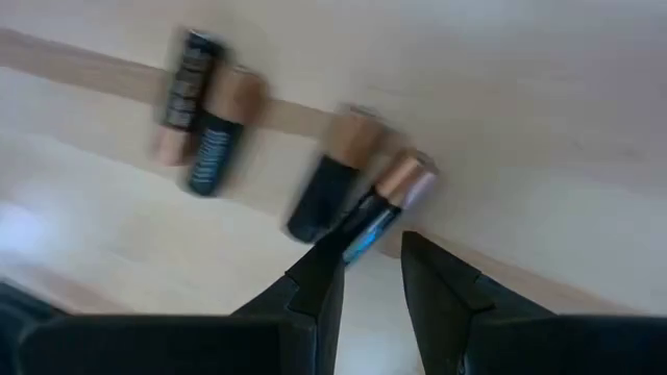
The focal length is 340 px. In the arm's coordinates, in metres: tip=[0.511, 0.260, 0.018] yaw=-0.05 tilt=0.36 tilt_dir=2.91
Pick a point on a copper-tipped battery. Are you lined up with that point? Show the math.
Copper-tipped battery: pixel (352, 136)
Going straight down, the gripper lands at: (370, 249)
Error right in the picture: about -0.008 m
Error up in the picture: about 0.035 m
Picture right, in the arm's axes = (cos(yaw), sin(yaw)) = (cos(-0.05), sin(-0.05)) = (0.999, -0.050)
Picture up, in the arm's axes = (-sin(yaw), cos(yaw)) = (0.050, 0.999)
Move = error right * picture right + error up * picture up = -0.008 * (0.999, -0.050) + 0.035 * (0.050, 0.999) = (-0.006, 0.035) m
Target = tip + move = (0.511, 0.260) + (-0.006, 0.035) = (0.505, 0.295) m
Distance to move = sqrt((-0.006)^2 + 0.035^2) = 0.036 m
Lined up (within 0.02 m)? 0.036 >= 0.02, so no
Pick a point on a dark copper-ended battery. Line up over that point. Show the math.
Dark copper-ended battery: pixel (202, 55)
Going straight down, the gripper lands at: (370, 249)
Error right in the picture: about -0.060 m
Error up in the picture: about 0.060 m
Picture right, in the arm's axes = (cos(yaw), sin(yaw)) = (cos(-0.05), sin(-0.05)) = (0.999, -0.050)
Picture up, in the arm's axes = (-sin(yaw), cos(yaw)) = (0.050, 0.999)
Move = error right * picture right + error up * picture up = -0.060 * (0.999, -0.050) + 0.060 * (0.050, 0.999) = (-0.057, 0.063) m
Target = tip + move = (0.511, 0.260) + (-0.057, 0.063) = (0.454, 0.323) m
Distance to move = sqrt((-0.057)^2 + 0.063^2) = 0.085 m
Already lined up (within 0.02 m)? 0.085 >= 0.02, so no
